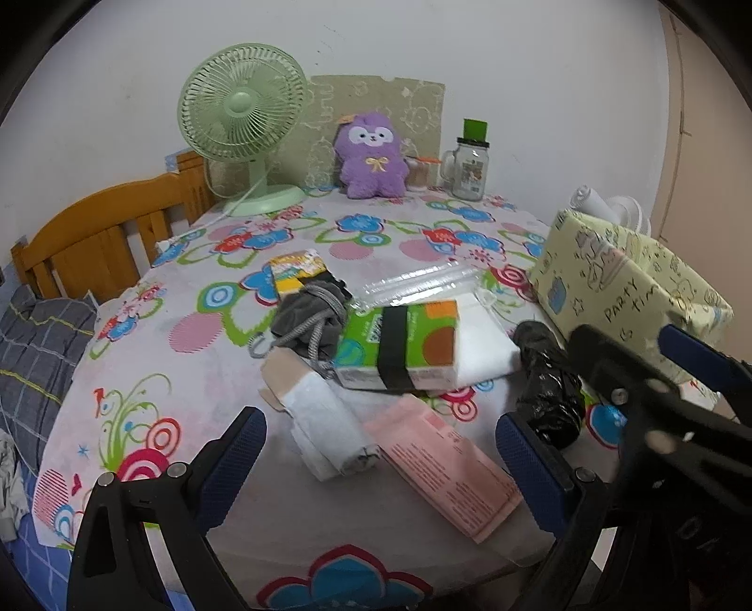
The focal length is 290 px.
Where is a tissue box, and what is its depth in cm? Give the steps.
Position in the image: (400, 343)
Edges: (338, 346), (455, 344)
Apparent size = sqrt((455 - 338)^2 + (346 - 344)^2) = 117 px
Physical size: about 7.1 cm
Distance from the camera = focal length * physical size / apparent size = 290 * 7.1 / 117 = 17.6 cm
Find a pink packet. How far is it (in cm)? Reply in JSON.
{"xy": [447, 470], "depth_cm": 13.3}
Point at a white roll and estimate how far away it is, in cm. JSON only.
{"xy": [329, 433], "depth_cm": 14.5}
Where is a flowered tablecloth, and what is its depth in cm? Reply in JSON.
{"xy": [198, 329], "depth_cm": 22.3}
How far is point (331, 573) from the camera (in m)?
0.10
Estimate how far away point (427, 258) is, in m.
0.33
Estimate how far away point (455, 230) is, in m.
0.42
